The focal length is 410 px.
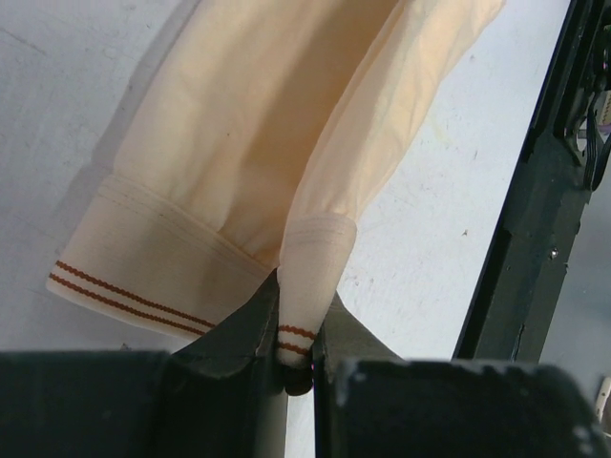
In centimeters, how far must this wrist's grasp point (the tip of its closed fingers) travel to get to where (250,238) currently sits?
2.6

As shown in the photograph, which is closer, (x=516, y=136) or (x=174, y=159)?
(x=174, y=159)

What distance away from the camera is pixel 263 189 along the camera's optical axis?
0.158 m

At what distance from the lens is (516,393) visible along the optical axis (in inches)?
1.22

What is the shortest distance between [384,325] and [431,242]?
5.8 cm

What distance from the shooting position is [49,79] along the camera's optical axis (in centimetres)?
11.4

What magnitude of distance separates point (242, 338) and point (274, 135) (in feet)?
0.306

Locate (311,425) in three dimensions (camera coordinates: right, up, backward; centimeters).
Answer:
(0.1, -2.6, -5.3)

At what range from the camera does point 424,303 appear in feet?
0.819

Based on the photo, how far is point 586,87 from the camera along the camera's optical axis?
34.2cm

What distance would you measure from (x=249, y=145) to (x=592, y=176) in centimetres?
35.2

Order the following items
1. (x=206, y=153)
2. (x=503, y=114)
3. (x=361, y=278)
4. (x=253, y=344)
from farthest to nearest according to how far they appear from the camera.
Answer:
(x=503, y=114)
(x=361, y=278)
(x=206, y=153)
(x=253, y=344)

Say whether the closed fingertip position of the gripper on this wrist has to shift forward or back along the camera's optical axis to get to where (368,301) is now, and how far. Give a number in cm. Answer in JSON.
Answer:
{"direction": "forward", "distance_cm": 6.6}

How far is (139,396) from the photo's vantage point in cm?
3.2

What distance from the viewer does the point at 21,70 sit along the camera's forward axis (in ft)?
0.361

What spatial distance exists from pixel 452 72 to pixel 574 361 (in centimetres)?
41.6

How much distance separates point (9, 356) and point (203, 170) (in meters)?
0.113

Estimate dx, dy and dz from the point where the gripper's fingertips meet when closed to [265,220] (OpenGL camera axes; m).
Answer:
(-0.014, 0.022, -0.010)

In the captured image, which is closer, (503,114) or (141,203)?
(141,203)

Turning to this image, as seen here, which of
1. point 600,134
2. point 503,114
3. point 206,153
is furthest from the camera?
point 600,134

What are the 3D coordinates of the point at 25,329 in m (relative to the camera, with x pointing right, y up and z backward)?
(-0.081, -0.029, -0.120)

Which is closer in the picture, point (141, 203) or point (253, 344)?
point (253, 344)

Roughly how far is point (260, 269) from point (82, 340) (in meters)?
0.064

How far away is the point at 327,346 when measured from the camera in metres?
0.080

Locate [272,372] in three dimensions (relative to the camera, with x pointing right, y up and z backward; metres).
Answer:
(-0.006, -0.027, -0.078)

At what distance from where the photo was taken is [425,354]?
10.25 inches

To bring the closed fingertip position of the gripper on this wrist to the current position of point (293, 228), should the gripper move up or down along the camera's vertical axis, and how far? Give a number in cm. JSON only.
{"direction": "up", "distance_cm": 1.9}
